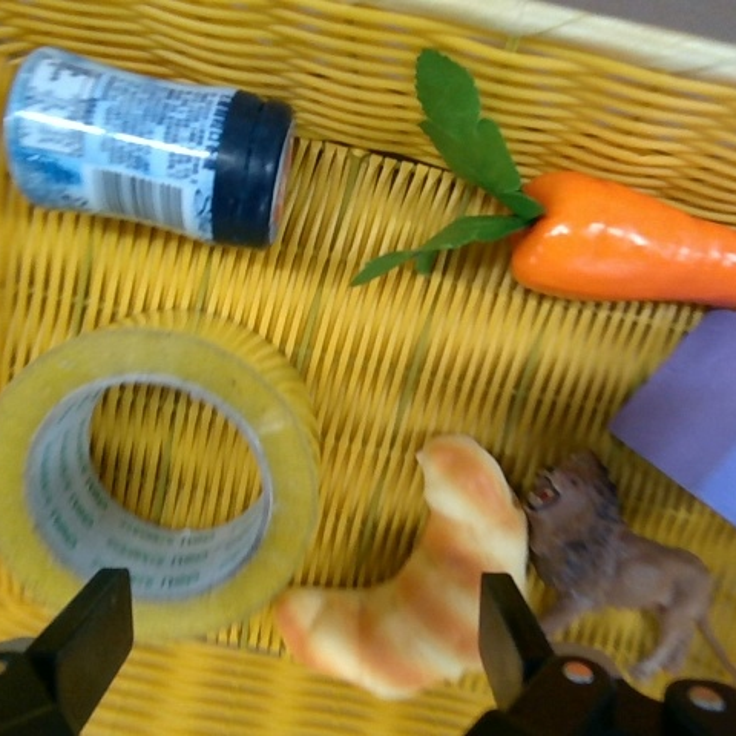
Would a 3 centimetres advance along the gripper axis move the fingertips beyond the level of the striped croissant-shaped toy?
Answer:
Nope.
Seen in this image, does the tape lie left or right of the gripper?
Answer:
left
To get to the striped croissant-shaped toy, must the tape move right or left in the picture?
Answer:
right
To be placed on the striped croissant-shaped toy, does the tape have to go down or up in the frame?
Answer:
down
